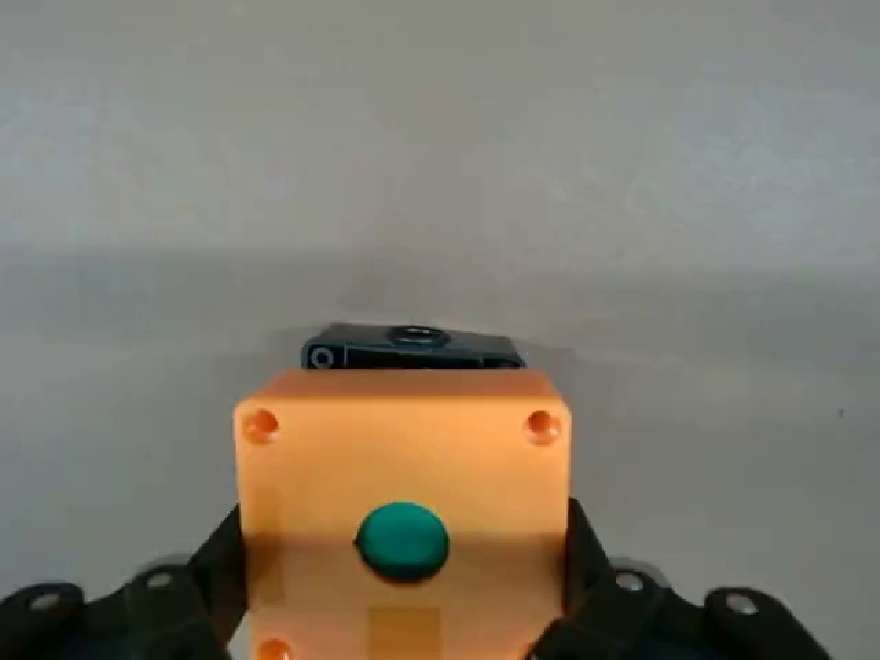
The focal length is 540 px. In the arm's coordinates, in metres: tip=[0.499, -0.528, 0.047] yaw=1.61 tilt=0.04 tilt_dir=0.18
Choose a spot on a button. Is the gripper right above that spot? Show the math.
Button: at (402, 541)
Going straight down, the gripper lands at: (414, 510)
Error right in the image ≈ -0.001 m
Error up in the image ≈ 0.008 m, after correcting for the viewing angle (in raw pixels, the point is below the landing spot)
Image right, in the arm's axes = (cos(yaw), sin(yaw)) = (cos(1.61), sin(1.61)) = (-0.039, 0.999)
Image up, in the arm's axes = (-sin(yaw), cos(yaw)) = (-0.999, -0.039)
Move = error right × image right + error up × image up = -0.001 × (-0.039, 0.999) + 0.008 × (-0.999, -0.039) = (-0.008, -0.001) m
Target = tip + move = (0.499, -0.528) + (-0.008, -0.001) = (0.491, -0.529) m
Length of the move = √((-0.008)² + (-0.001)²) = 0.008 m
Lined up (within 0.02 m)? 0.008 < 0.02, so yes
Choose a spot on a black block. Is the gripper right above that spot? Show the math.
Black block: at (413, 347)
Going straight down, the gripper lands at: (414, 510)
Error right in the image ≈ -0.001 m
Error up in the image ≈ 0.045 m
Image right, in the arm's axes = (cos(yaw), sin(yaw)) = (cos(1.61), sin(1.61)) = (-0.039, 0.999)
Image up, in the arm's axes = (-sin(yaw), cos(yaw)) = (-0.999, -0.039)
Move = error right × image right + error up × image up = -0.001 × (-0.039, 0.999) + 0.045 × (-0.999, -0.039) = (-0.045, -0.003) m
Target = tip + move = (0.499, -0.528) + (-0.045, -0.003) = (0.454, -0.531) m
Length of the move = √((-0.045)² + (-0.003)²) = 0.045 m
Lined up (within 0.02 m)? 0.045 ≥ 0.02, so no
